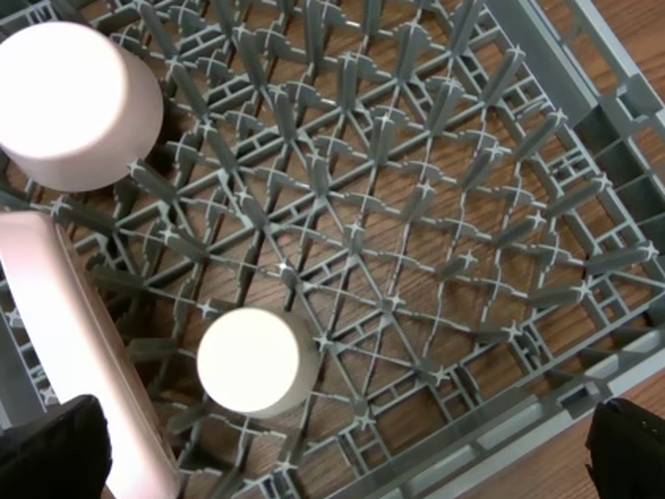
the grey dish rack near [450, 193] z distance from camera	42 centimetres
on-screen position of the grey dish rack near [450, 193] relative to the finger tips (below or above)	above
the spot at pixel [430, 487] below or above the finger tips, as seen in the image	below
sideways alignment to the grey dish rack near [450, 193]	right 8 centimetres
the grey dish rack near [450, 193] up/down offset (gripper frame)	down 7 centimetres
